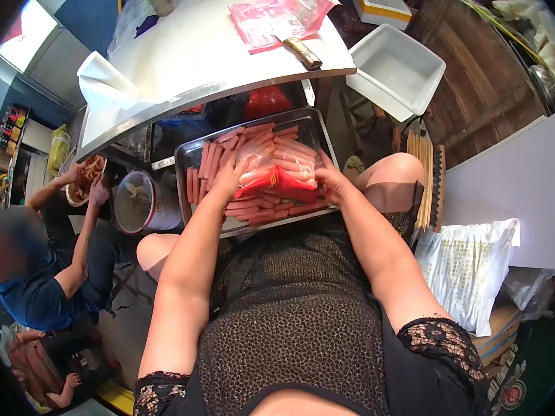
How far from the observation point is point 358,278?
409 mm

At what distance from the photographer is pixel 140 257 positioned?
16.94 inches

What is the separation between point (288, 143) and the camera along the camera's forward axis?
522 millimetres

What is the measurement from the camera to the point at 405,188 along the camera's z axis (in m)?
0.385

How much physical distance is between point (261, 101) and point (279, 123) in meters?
0.193

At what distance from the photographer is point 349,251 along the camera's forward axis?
1.458 feet

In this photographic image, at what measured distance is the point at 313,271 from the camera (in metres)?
0.391

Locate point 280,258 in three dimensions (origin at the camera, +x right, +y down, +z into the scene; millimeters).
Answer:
(6, 109, 448)

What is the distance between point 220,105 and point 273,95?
308 mm

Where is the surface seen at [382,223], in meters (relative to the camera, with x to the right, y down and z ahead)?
(0.194, 0.031, 0.362)

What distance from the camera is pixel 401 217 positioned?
15.31 inches

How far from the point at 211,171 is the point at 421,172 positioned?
0.569 metres

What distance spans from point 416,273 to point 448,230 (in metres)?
0.516

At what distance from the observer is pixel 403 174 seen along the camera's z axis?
37.9 centimetres

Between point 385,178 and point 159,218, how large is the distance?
2.568 ft

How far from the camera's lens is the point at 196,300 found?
29.0 cm

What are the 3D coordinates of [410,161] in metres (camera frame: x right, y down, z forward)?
(0.284, -0.098, 0.387)
